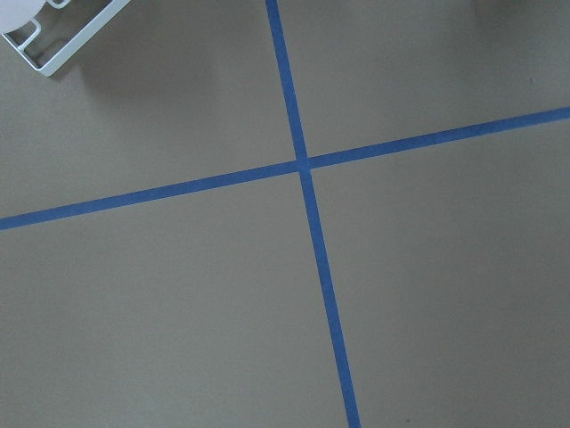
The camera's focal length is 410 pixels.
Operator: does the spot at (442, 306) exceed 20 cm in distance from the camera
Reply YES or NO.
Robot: YES
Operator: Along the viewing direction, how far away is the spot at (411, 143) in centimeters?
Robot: around 35.3 cm
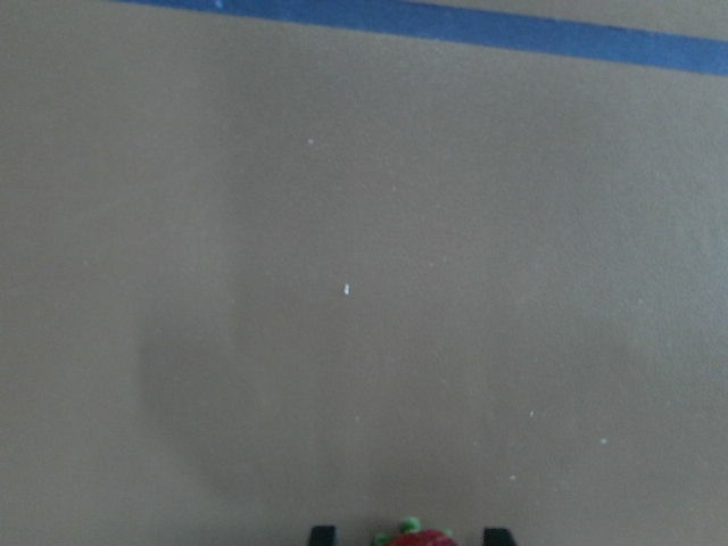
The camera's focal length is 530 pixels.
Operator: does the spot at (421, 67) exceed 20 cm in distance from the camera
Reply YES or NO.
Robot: NO
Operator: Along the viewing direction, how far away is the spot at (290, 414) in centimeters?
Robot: around 15.8 cm
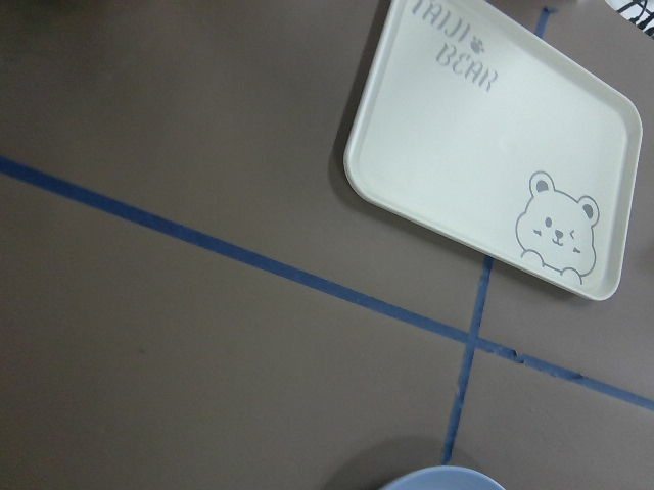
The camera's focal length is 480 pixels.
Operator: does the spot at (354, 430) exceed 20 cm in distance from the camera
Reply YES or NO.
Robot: YES
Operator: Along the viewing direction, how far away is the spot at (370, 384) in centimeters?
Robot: around 38.0 cm
